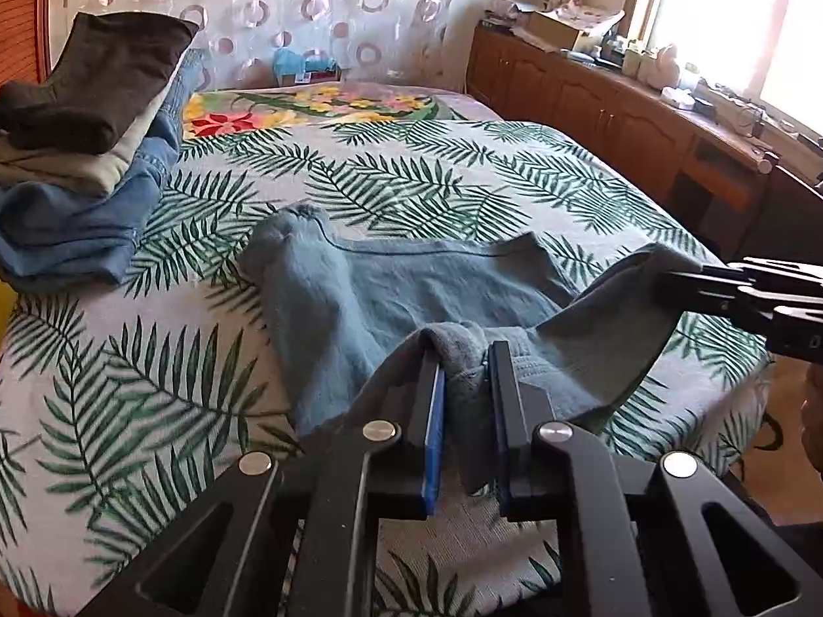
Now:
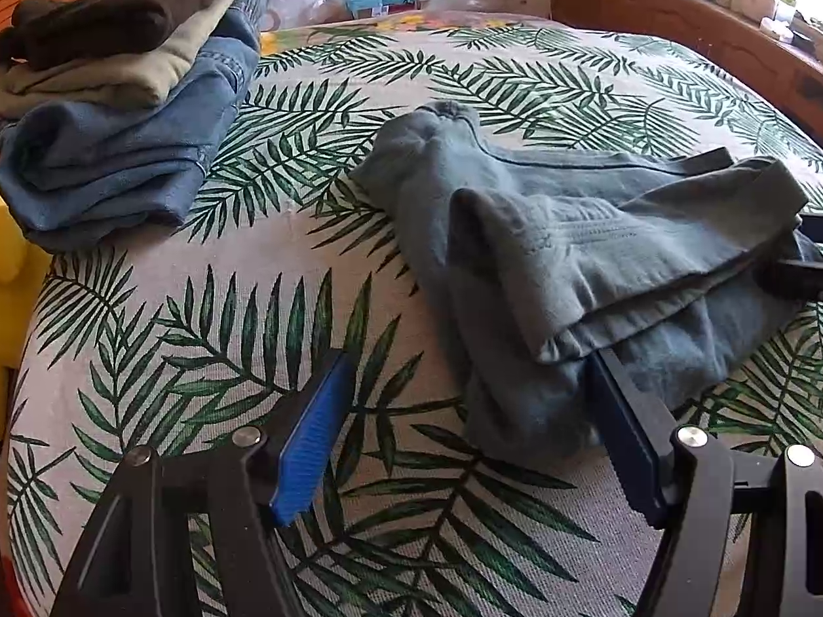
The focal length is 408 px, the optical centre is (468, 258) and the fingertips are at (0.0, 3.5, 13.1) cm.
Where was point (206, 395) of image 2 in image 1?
[135, 401]
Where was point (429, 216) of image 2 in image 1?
[281, 290]
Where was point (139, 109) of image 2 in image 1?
[93, 198]
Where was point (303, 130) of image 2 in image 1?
[207, 217]
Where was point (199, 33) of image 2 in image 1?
[135, 139]
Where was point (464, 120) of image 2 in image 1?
[315, 219]
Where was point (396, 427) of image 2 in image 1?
[249, 425]
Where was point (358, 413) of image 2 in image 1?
[227, 416]
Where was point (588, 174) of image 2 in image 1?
[407, 259]
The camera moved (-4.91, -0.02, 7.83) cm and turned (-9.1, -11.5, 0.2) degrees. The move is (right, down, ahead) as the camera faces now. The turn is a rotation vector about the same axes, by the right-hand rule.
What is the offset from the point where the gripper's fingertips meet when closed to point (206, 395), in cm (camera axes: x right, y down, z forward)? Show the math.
Match in image 1: (135, 401)
Lens distortion: too large to triangulate
Depth by eye ≈ 12.2 cm
Right of the camera ≈ -9.7 cm
Down from the camera ≈ 5.0 cm
Offset = (right, down, depth) − fingertips = (-9.7, 5.0, 12.2) − (0.0, 3.5, 13.1) = (-9.7, 1.5, -0.9) cm
Between the fingers? no
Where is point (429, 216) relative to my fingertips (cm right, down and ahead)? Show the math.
Match in image 1: (281, 290)
Lens distortion: too large to triangulate
Depth by eye ≈ 15.7 cm
Right of the camera = (x − centre x) × depth ÷ focal length = (429 − 468) × 15.7 ÷ 408 = -1.5 cm
Down from the camera = (y − centre y) × depth ÷ focal length = (216 − 258) × 15.7 ÷ 408 = -1.6 cm
Offset = (right, down, depth) − fingertips = (-1.5, -1.6, 15.7) − (0.0, 3.5, 13.1) = (-1.5, -5.1, 2.6) cm
Between the fingers? no
